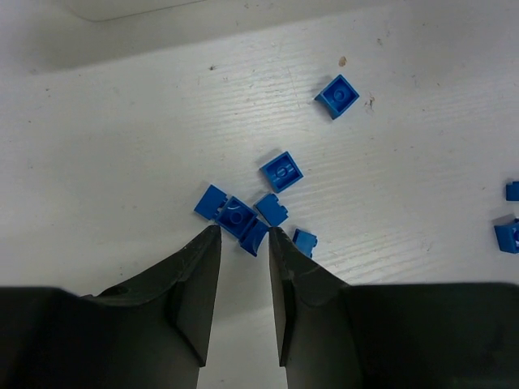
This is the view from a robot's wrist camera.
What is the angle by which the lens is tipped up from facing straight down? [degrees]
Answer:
~7 degrees
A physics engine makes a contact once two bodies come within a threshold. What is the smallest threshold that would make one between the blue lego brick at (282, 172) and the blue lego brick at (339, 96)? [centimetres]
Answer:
~3 centimetres
